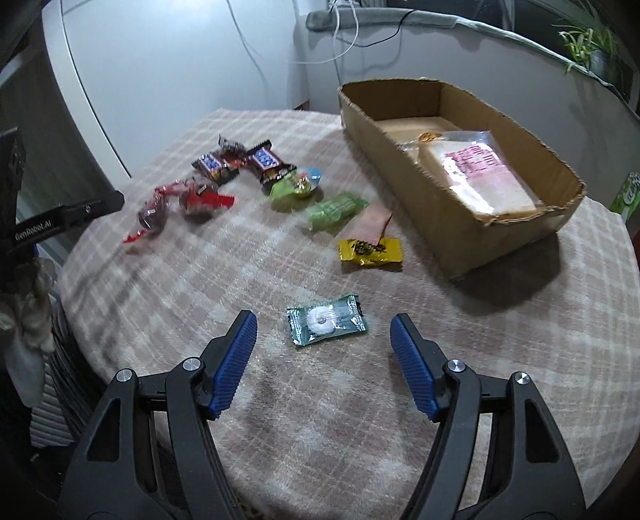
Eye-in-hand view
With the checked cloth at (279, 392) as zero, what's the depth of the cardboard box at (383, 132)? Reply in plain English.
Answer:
The distance from the camera to the cardboard box at (383, 132) minus the distance to the checked cloth at (279, 392) comes out to 3.8 centimeters.
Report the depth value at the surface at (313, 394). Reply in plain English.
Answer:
From the viewpoint of this photo, the surface at (313, 394) is 12.4 centimeters away.
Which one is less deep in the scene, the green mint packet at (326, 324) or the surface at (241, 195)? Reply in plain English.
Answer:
Between the green mint packet at (326, 324) and the surface at (241, 195), the lens is nearest to the green mint packet at (326, 324).
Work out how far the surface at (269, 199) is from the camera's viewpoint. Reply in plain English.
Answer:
The surface at (269, 199) sits 23.1 centimeters from the camera.
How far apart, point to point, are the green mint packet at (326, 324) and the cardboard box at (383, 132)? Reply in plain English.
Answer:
The straight-line distance between the green mint packet at (326, 324) and the cardboard box at (383, 132) is 14.1 centimeters.
